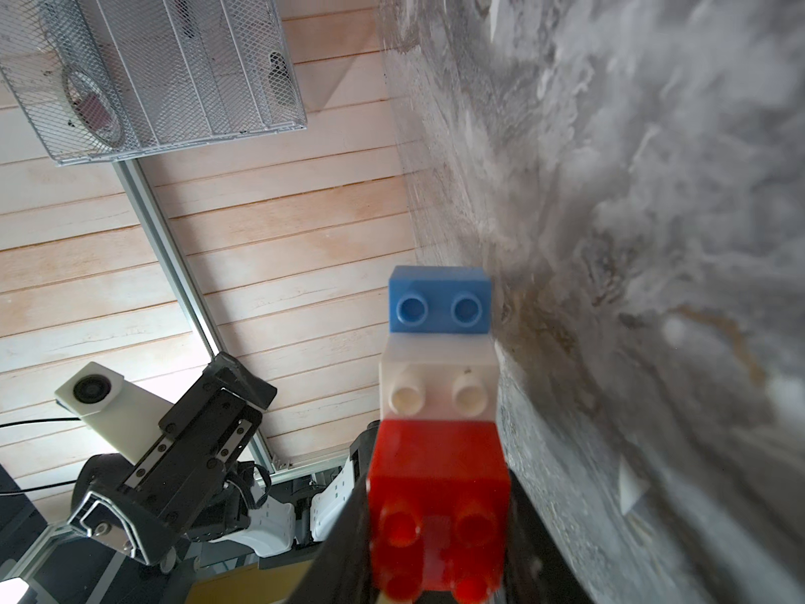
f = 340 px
the small red lego brick near (436, 472) above/below tool axis (wrist cam) (metres) = up: 0.023
side shift to align with the small red lego brick near (436, 472) (metres) = left: 0.001
